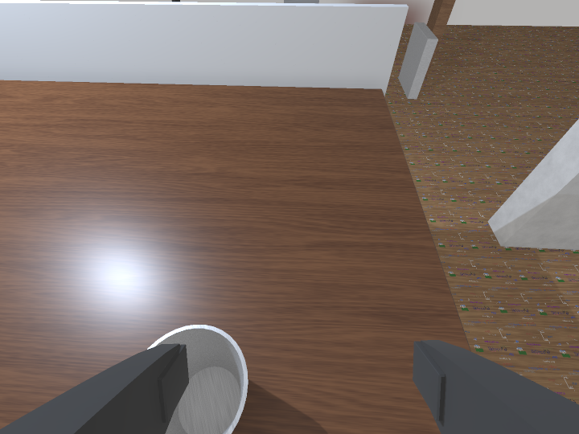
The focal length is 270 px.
Where along the depth axis is the cup at x=209, y=381, counting from the camera? -> 258 mm
How far back from the lens is the spot at pixel x=521, y=200? -> 1262 mm
How far away from the viewer does the spot at pixel x=98, y=62 sit? -> 643 mm
Can you measure the cup at x=209, y=381 to the spot at pixel x=13, y=59? -> 885 mm
distance camera the spot at pixel x=13, y=59 -> 649 mm
What's the length of the vector from the spot at pixel x=521, y=200 to the spot at pixel x=98, y=62? -> 1681 mm
Using depth, how far is the spot at pixel x=326, y=75 from the spot at pixel x=6, y=270? -> 665 mm
